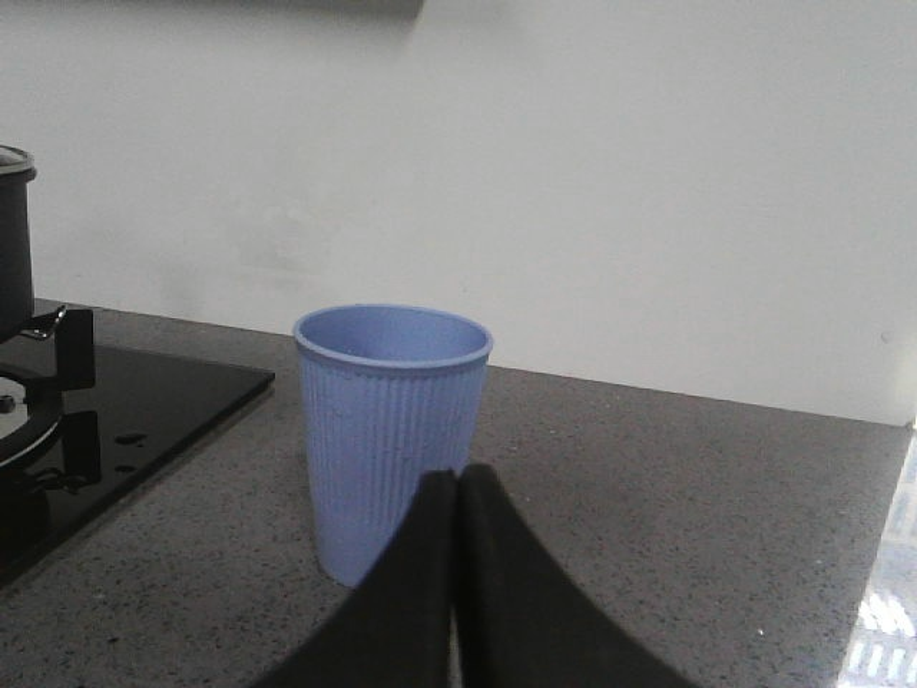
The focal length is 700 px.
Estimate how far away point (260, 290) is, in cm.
60.8
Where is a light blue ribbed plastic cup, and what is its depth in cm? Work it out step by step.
Location: (393, 373)
Edges: (307, 450), (471, 433)
Size in the image = √((471 - 307)² + (450 - 433)²) = 165 px
Real size ≈ 6.5 cm
Distance = focal length · real size / size in the image = 700 · 6.5 / 165 = 27.6 cm
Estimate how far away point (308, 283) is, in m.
0.598
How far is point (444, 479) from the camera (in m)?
0.107
